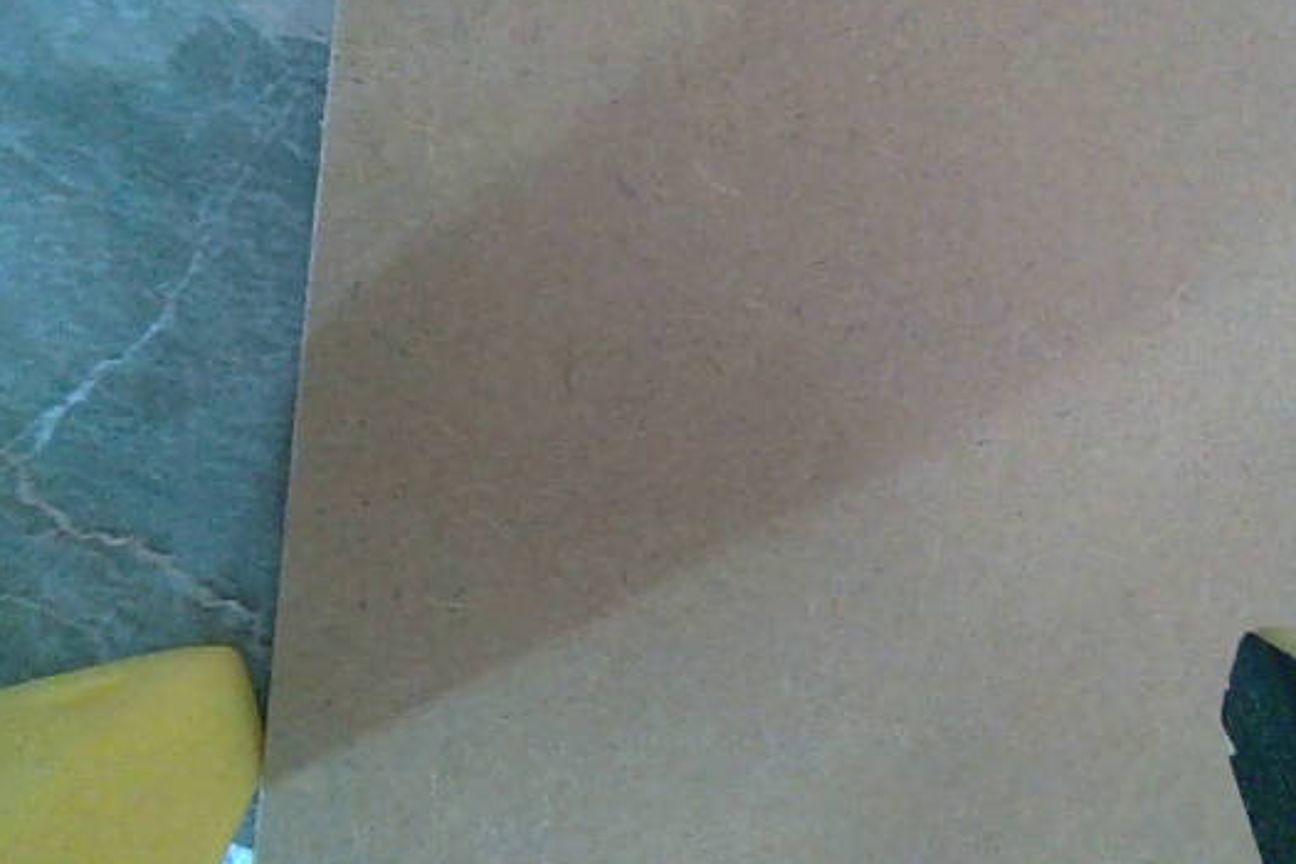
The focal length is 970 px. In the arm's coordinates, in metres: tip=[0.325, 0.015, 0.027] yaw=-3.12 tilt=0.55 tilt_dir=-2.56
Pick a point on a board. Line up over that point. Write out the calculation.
Board: at (894, 223)
Where the gripper would land: (687, 622)
Error right in the picture ~ 0.026 m
Error up in the picture ~ 0.042 m
Picture right, in the arm's axes = (cos(yaw), sin(yaw)) = (cos(-3.12), sin(-3.12)) = (-1.000, -0.022)
Picture up, in the arm's axes = (-sin(yaw), cos(yaw)) = (0.022, -1.000)
Move = error right * picture right + error up * picture up = 0.026 * (-1.000, -0.022) + 0.042 * (0.022, -1.000) = (-0.025, -0.043) m
Target = tip + move = (0.325, 0.015) + (-0.025, -0.043) = (0.300, -0.028) m
Length of the move = sqrt((-0.025)**2 + (-0.043)**2) = 0.050 m
Lined up already (within 0.02 m)? 0.050 >= 0.02, so no
